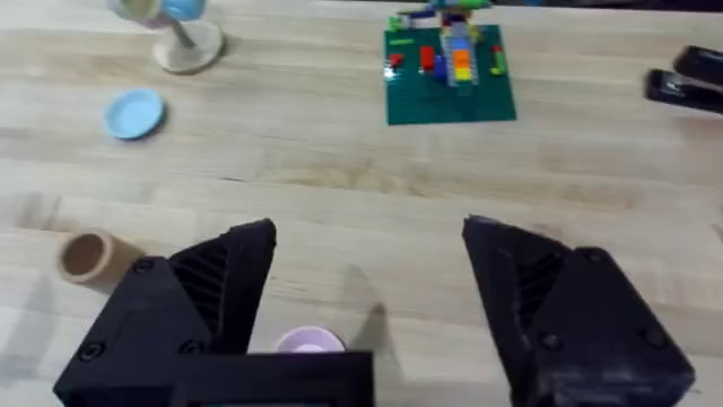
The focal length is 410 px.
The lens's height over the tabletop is 17.2 in.
